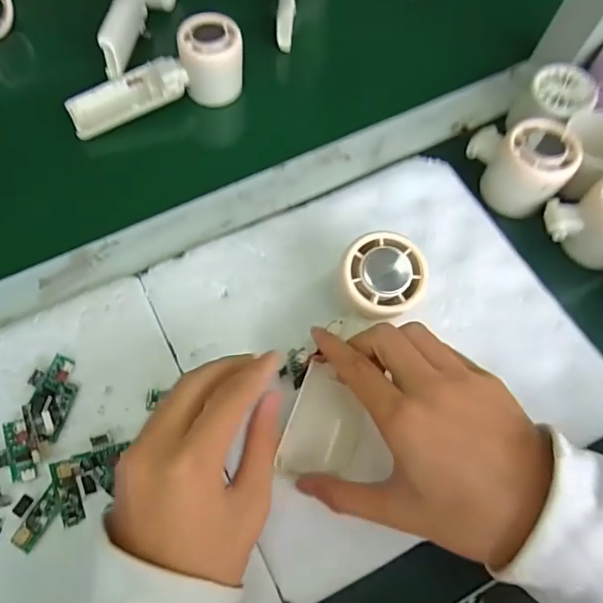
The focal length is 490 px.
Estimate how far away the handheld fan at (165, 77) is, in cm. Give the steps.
Edge pixels: (65, 102), (242, 57)
True span ≈ 16.6 cm
Span in pixels = √((242 - 65)² + (102 - 57)²) = 183 px
Distance = focal length · true span / span in pixels = 490 · 16.6 / 183 = 44.4 cm
